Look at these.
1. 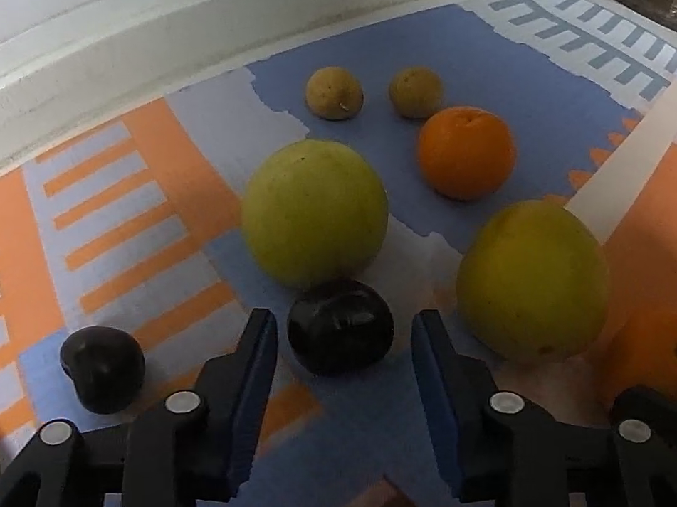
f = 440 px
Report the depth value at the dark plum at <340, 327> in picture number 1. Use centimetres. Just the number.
11.4
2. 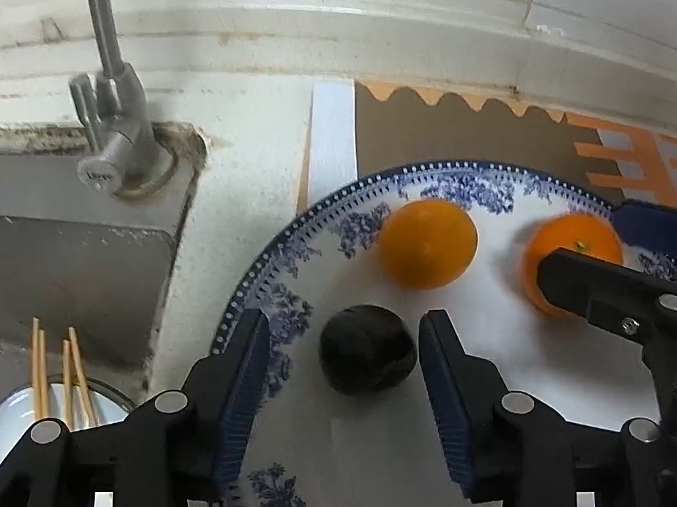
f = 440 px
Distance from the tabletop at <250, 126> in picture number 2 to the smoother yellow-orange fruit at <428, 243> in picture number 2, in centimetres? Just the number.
11.8
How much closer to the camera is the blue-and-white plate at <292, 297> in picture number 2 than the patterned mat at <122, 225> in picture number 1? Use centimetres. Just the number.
2.2
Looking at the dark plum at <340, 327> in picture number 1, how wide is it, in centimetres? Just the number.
2.9
